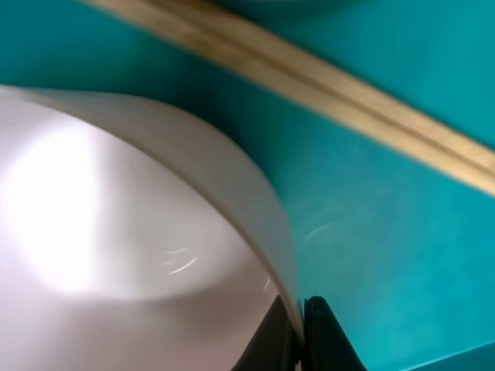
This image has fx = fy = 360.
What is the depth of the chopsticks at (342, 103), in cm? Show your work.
Actual size: about 1.5 cm
Endpoints: (335, 119), (355, 77)
Size in pixels = sqrt((355 - 335)^2 + (119 - 77)^2) = 47 px
Distance from the camera = focal length * actual size / size in pixels = 360 * 1.5 / 47 = 11.5 cm
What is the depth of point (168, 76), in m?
0.113
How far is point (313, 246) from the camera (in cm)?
14.4
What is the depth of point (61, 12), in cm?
10.4
